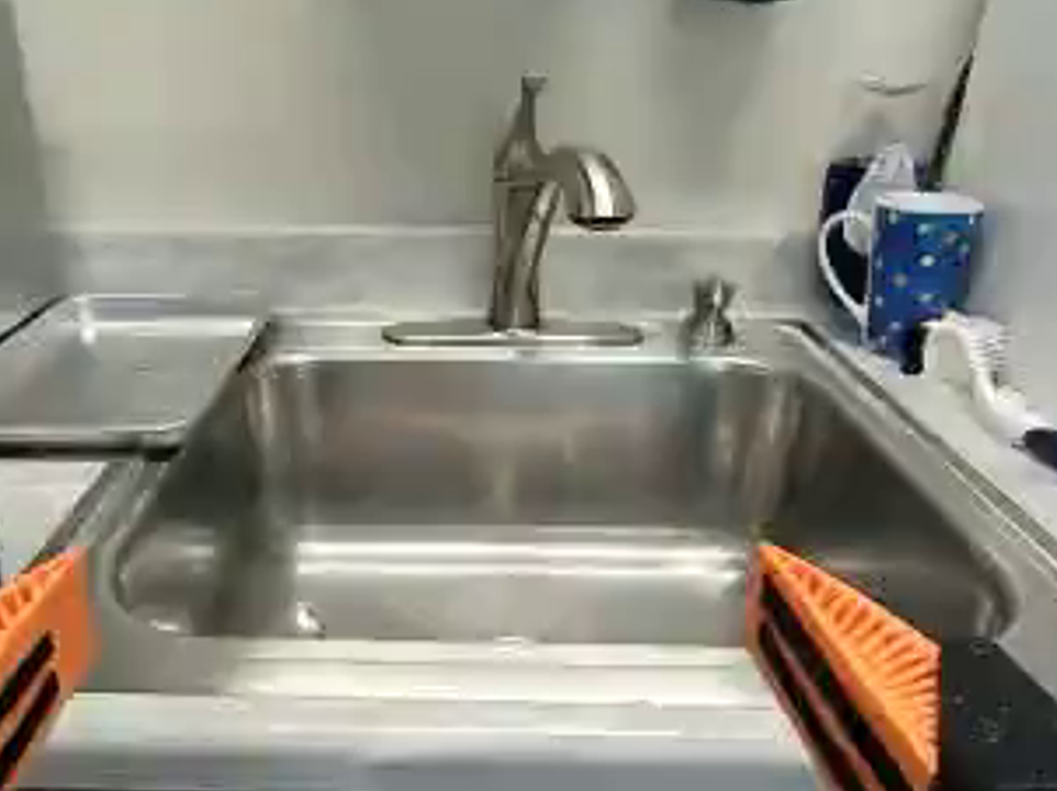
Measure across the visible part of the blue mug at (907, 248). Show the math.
Actual span ≈ 12.2 cm
Edge pixels: (875, 200), (946, 308)
Span in the image = √((946 − 875)² + (308 − 200)²) = 129 px
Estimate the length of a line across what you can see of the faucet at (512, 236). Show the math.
Actual span ≈ 20.9 cm
Edge pixels: (512, 117), (512, 337)
Span in the image = 337 − 117 = 220 px
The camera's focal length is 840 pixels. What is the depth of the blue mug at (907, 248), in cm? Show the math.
Distance from the camera = focal length × actual span / span in the image = 840 × 12.2 / 129 = 79.4 cm
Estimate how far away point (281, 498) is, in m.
0.833
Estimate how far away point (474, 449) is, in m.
0.841
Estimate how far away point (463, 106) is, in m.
0.870
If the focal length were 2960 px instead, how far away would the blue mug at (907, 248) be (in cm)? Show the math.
Distance from the camera = focal length × actual span / span in the image = 2960 × 12.2 / 129 = 279.9 cm
